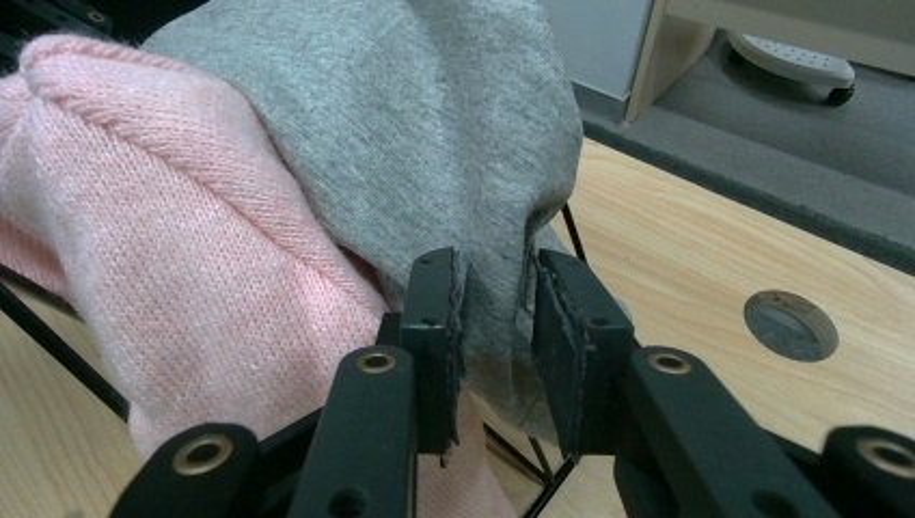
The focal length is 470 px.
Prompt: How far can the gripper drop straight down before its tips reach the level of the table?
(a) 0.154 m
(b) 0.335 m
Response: a

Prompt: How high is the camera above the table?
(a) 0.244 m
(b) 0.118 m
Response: a

